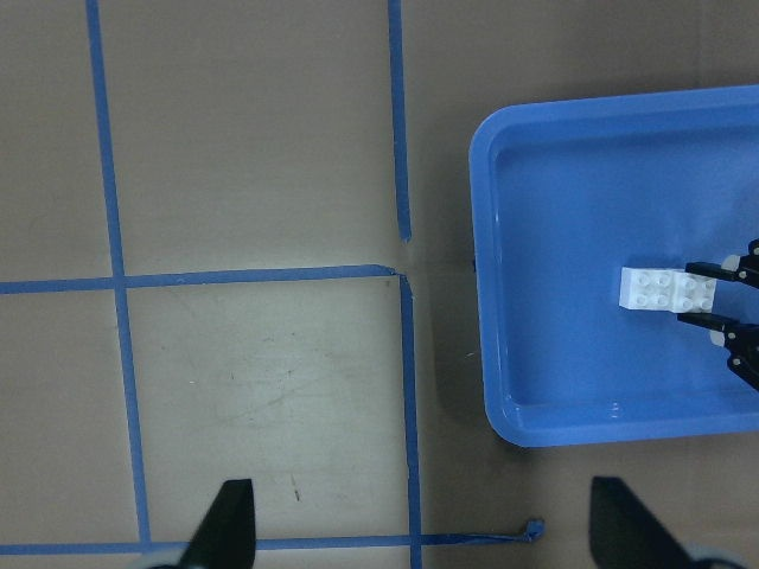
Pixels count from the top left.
[request] What two moves in the plane at right angles to the fingers would put the TCP in line with the shallow glossy blue plastic tray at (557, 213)?
1. right 0.130 m, up 0.086 m 2. right 0.130 m, down 0.086 m 3. left 0.130 m, down 0.086 m 4. left 0.130 m, up 0.086 m
[reply] 1. right 0.130 m, up 0.086 m
[request] Estimate how far from the lens the shallow glossy blue plastic tray is.
1. 0.776 m 2. 0.147 m 3. 0.256 m 4. 0.446 m
[reply] 4. 0.446 m
